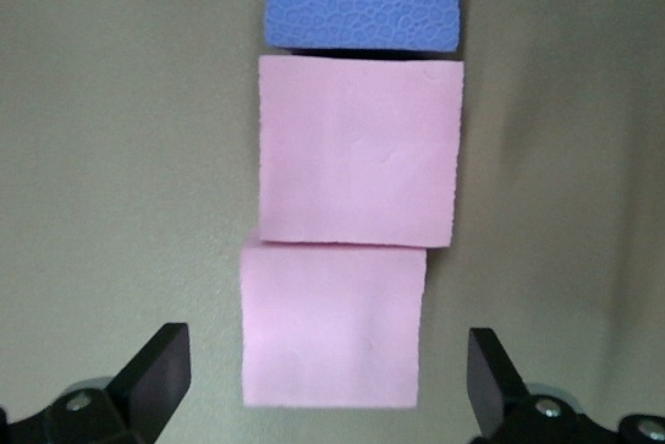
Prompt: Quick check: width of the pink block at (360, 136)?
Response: Something like 6.1 cm.

